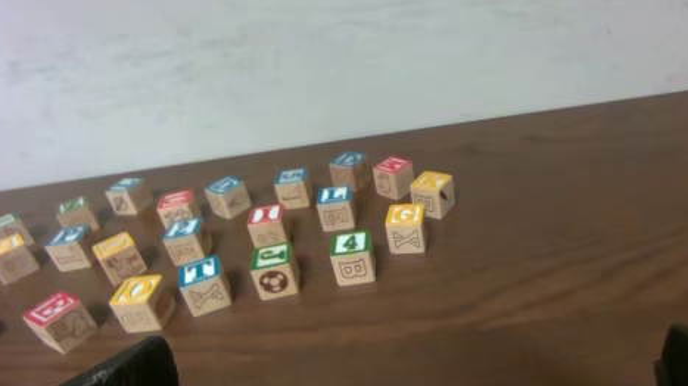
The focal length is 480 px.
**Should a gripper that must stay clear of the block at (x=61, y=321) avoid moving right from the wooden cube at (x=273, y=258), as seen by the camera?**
no

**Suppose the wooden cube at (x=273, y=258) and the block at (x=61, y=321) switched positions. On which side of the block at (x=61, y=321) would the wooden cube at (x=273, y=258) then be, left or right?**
left

